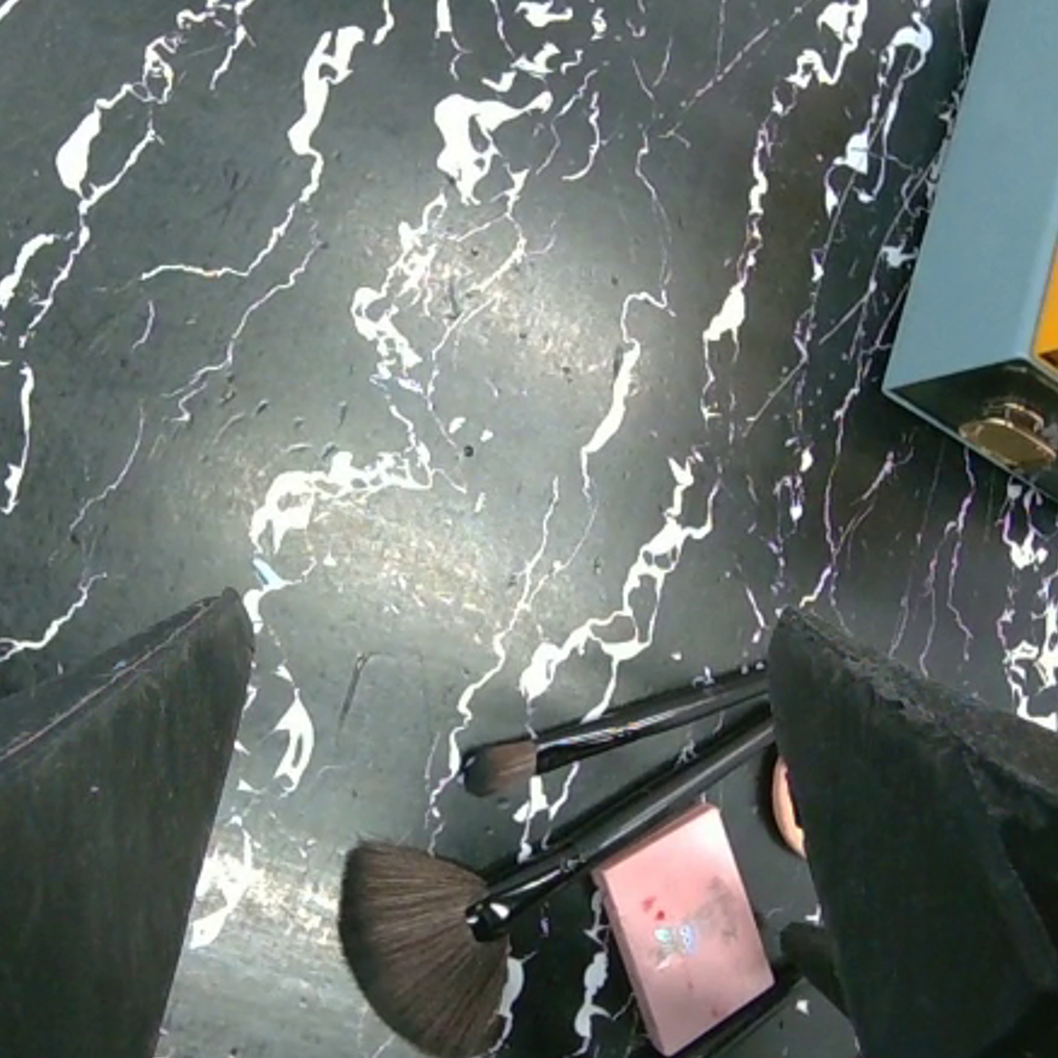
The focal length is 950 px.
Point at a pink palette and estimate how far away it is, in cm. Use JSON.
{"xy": [672, 892], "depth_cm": 34.0}
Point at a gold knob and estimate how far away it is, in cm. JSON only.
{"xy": [1006, 433], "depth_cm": 38.4}
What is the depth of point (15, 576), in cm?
27.3
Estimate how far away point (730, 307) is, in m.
0.384
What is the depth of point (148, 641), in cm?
12.1
